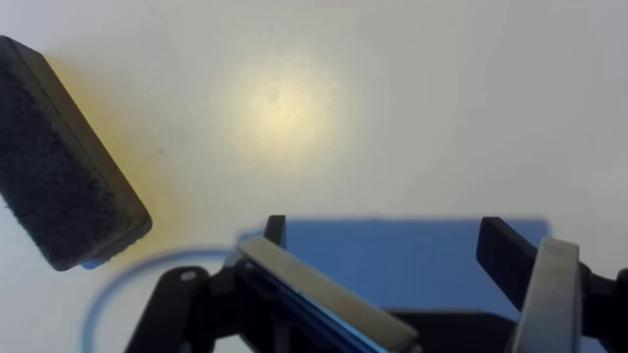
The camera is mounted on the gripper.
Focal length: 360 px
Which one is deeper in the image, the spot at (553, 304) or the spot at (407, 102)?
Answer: spot at (407, 102)
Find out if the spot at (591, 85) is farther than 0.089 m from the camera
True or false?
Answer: true
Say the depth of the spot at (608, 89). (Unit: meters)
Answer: 0.208
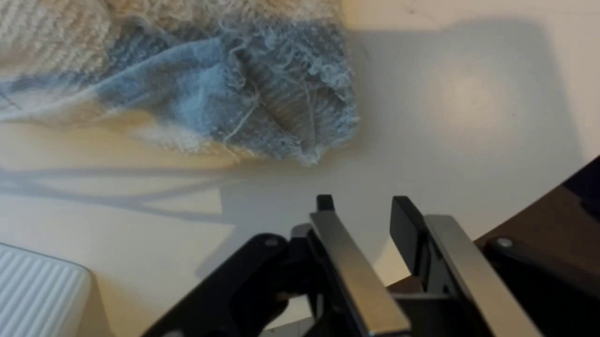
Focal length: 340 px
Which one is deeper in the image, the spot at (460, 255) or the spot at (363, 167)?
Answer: spot at (363, 167)
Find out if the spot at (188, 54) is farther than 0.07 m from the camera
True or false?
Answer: true
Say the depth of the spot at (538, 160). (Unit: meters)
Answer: 0.210
